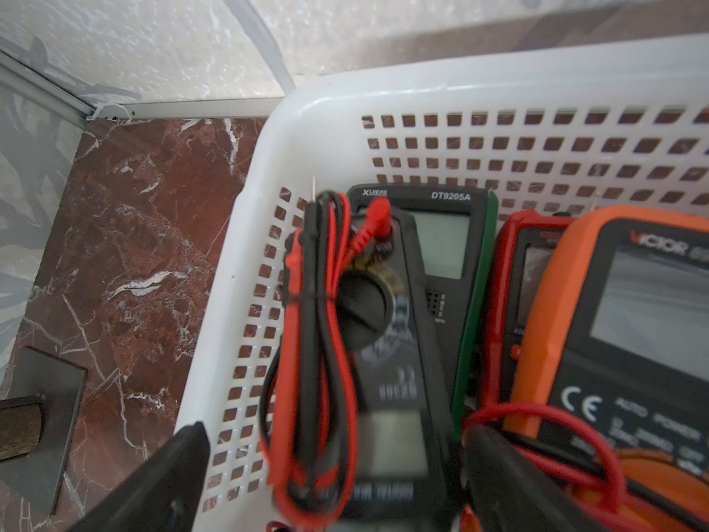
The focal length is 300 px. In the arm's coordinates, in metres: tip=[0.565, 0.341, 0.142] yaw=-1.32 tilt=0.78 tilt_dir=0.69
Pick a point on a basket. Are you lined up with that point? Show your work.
Basket: at (333, 107)
Where the gripper would land if lowered vertically: (348, 428)
Error right in the picture ~ -0.012 m
Error up in the picture ~ 0.136 m
Picture right, in the arm's axes = (cos(yaw), sin(yaw)) = (cos(-1.32), sin(-1.32)) = (0.248, -0.969)
Picture up, in the arm's axes = (-sin(yaw), cos(yaw)) = (0.969, 0.248)
Move = error right * picture right + error up * picture up = -0.012 * (0.248, -0.969) + 0.136 * (0.969, 0.248) = (0.129, 0.045) m
New position = tip + move = (0.565, 0.341) + (0.129, 0.045) = (0.694, 0.386) m
Length of the move = sqrt(0.129**2 + 0.045**2) = 0.137 m
Lined up (within 0.02 m)? 0.137 >= 0.02, so no
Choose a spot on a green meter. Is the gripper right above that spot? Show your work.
Green meter: at (442, 244)
Where the gripper would land if lowered vertically: (348, 428)
Error right in the picture ~ 0.034 m
Error up in the picture ~ 0.075 m
Picture right, in the arm's axes = (cos(yaw), sin(yaw)) = (cos(-1.32), sin(-1.32)) = (0.248, -0.969)
Picture up, in the arm's axes = (-sin(yaw), cos(yaw)) = (0.969, 0.248)
Move = error right * picture right + error up * picture up = 0.034 * (0.248, -0.969) + 0.075 * (0.969, 0.248) = (0.081, -0.014) m
New position = tip + move = (0.565, 0.341) + (0.081, -0.014) = (0.646, 0.327) m
Length of the move = sqrt(0.081**2 + (-0.014)**2) = 0.082 m
Lined up (within 0.02 m)? 0.082 >= 0.02, so no
